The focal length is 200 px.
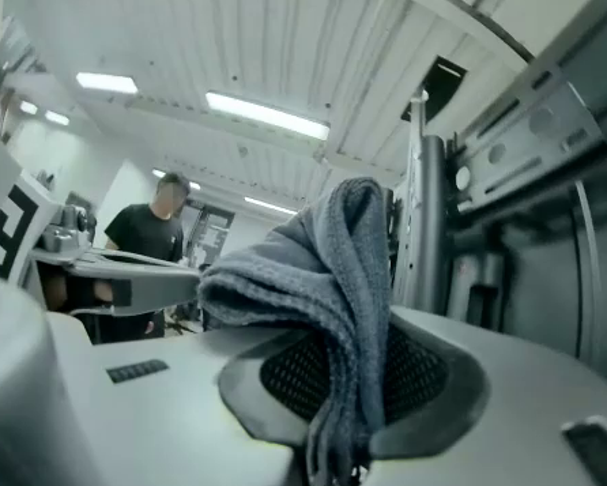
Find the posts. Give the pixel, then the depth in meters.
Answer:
(429, 232), 0.230 meters

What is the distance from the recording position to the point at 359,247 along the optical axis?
0.076 m

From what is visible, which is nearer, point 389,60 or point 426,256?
point 426,256

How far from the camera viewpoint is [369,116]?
5.607 ft

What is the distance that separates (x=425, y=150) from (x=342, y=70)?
1657 millimetres

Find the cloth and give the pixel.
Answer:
(324, 285)

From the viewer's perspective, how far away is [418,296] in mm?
221

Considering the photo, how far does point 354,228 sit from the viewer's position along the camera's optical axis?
77mm

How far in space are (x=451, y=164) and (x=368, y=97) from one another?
1.756 meters

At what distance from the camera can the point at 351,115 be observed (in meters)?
1.776

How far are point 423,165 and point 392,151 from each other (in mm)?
2221

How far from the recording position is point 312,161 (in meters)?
2.787

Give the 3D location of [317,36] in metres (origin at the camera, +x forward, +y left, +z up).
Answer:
(1.089, -0.011, 1.524)

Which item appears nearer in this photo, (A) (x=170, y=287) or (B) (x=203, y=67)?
(A) (x=170, y=287)

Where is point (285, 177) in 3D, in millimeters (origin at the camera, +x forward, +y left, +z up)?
(3608, 355, 1151)

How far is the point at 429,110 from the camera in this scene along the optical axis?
472 millimetres

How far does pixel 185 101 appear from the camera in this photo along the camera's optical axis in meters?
2.239

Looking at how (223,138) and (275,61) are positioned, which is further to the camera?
(223,138)

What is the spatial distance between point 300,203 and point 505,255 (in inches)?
169.89
